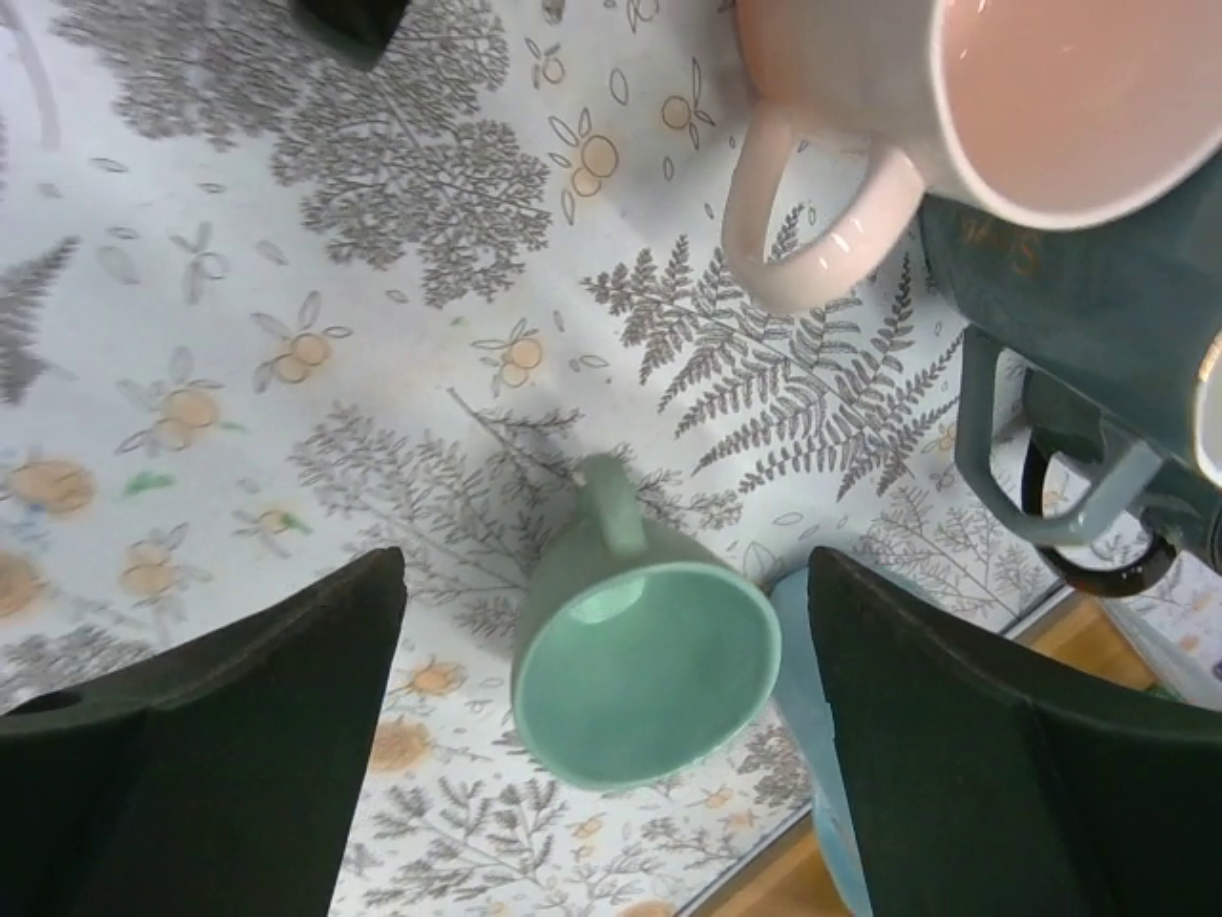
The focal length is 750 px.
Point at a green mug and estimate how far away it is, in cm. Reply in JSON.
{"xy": [646, 648], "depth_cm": 27.9}
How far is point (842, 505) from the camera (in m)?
0.299
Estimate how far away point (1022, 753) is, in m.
0.071
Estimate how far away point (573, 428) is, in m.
0.245
